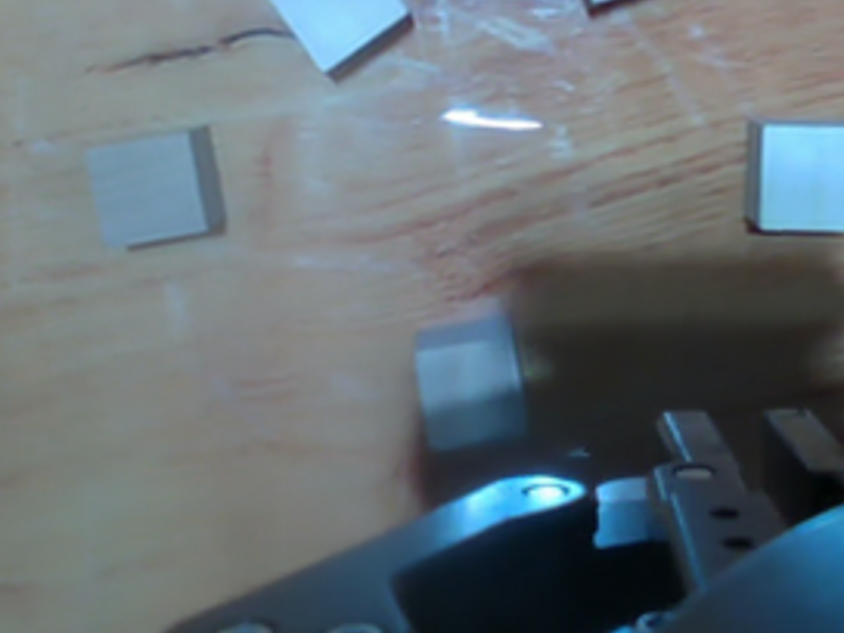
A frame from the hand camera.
[request] The block at [156, 181] width?
[reply] 3.5 cm
